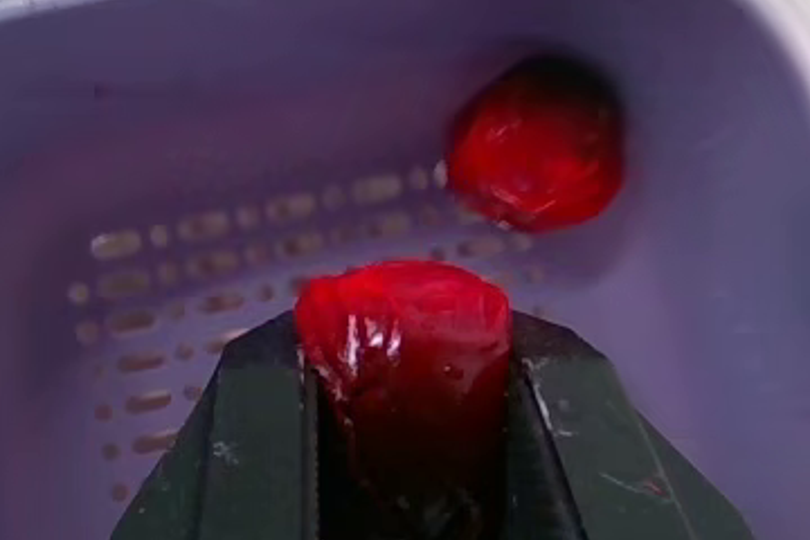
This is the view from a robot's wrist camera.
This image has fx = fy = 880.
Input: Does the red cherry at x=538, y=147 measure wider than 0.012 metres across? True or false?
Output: True.
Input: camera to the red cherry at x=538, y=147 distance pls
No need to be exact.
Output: 15 centimetres.
